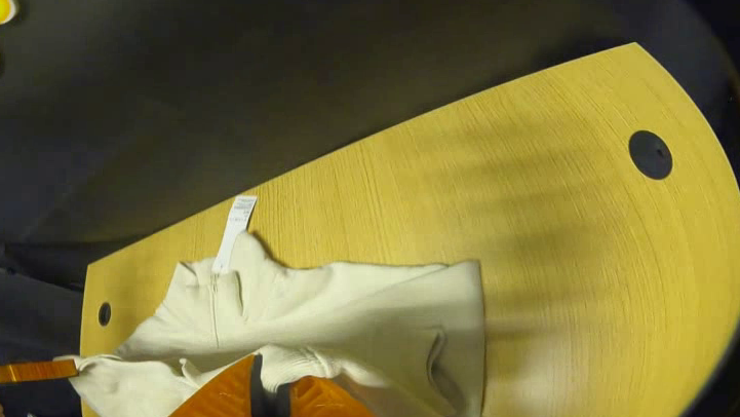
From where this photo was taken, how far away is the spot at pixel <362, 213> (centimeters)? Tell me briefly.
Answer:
Estimated at 33.9 centimeters.
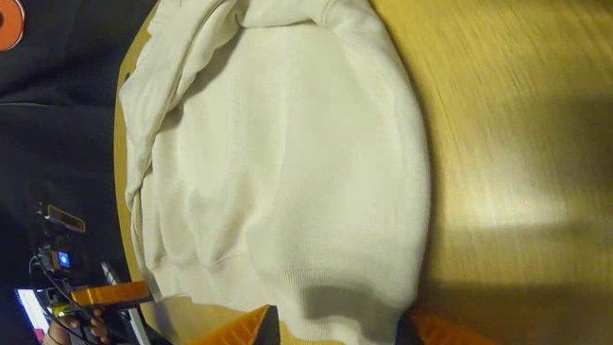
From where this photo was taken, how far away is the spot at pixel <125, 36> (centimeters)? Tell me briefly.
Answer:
Estimated at 60.7 centimeters.
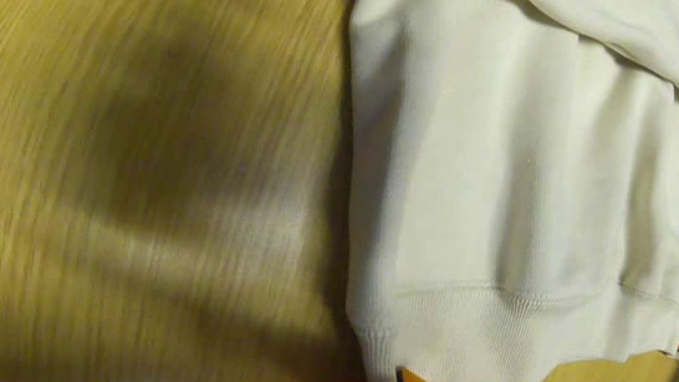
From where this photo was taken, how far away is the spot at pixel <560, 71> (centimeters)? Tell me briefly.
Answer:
Estimated at 16.7 centimeters.
